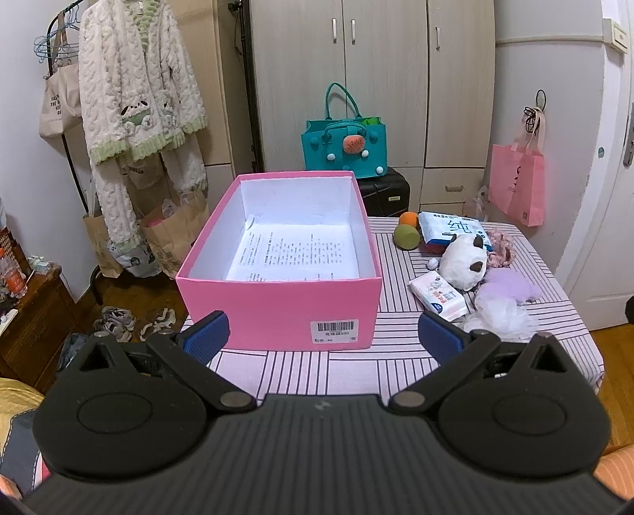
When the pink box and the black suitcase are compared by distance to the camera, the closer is the pink box.
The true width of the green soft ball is five centimetres.
